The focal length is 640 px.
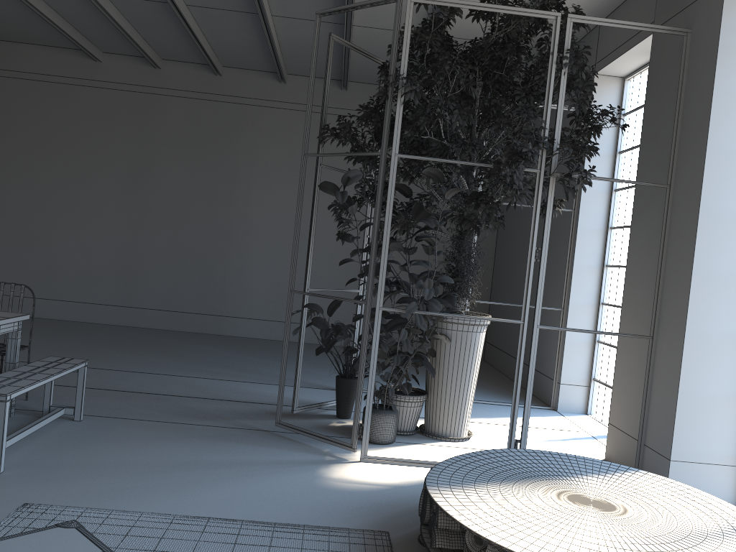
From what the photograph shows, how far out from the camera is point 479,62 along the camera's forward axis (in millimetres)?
5237

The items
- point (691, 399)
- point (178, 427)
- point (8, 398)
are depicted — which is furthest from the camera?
point (178, 427)

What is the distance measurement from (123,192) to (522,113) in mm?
7331

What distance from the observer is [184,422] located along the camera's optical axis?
5.22m

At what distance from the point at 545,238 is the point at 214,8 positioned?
5.34 m

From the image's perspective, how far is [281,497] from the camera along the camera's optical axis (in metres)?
3.85

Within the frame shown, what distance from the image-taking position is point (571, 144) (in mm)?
5408

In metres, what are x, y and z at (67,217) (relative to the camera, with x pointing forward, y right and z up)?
(10.22, -4.82, 0.94)

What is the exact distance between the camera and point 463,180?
17.6 feet

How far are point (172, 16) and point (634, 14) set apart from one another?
555cm

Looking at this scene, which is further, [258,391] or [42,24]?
[42,24]

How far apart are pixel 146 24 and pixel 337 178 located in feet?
11.7

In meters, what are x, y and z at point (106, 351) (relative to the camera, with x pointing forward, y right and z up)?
(7.95, -3.26, -0.95)

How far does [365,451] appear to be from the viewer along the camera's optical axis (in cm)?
468

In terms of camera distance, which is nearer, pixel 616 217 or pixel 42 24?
pixel 616 217

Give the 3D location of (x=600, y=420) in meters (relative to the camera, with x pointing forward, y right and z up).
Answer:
(6.85, 2.50, -1.55)

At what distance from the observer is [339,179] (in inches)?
410

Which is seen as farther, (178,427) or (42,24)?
(42,24)

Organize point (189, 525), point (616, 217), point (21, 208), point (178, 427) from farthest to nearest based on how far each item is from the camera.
point (21, 208) → point (616, 217) → point (178, 427) → point (189, 525)

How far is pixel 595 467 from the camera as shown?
3833mm

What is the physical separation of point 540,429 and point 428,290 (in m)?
2.52

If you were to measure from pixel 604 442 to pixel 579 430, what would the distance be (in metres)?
0.37

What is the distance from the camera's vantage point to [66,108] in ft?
33.3
